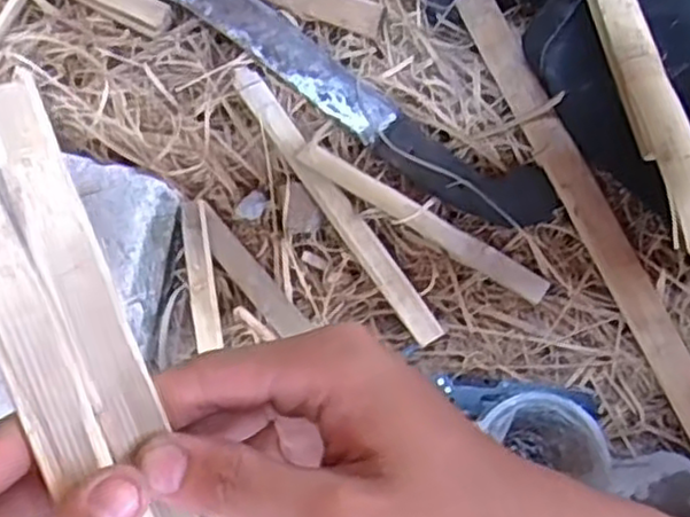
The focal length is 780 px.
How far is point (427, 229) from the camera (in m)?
0.592
